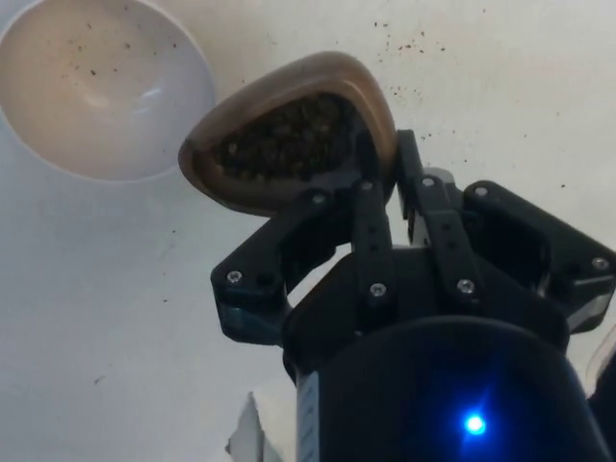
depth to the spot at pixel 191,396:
62.3 cm
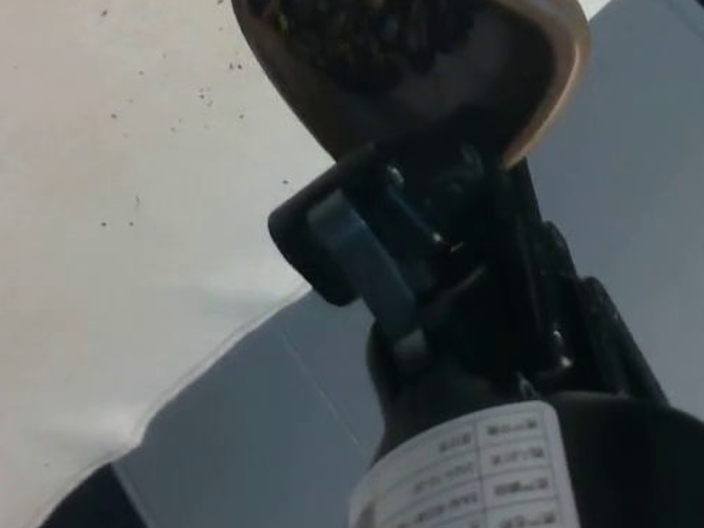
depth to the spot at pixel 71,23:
37.3 cm
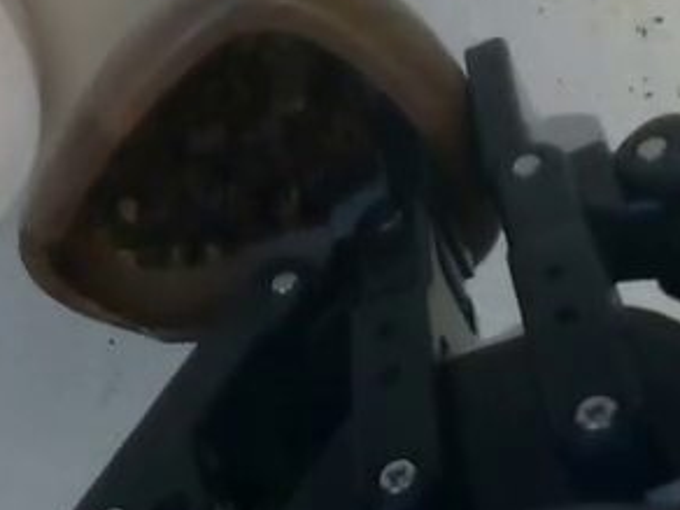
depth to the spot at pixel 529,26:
42.7 cm
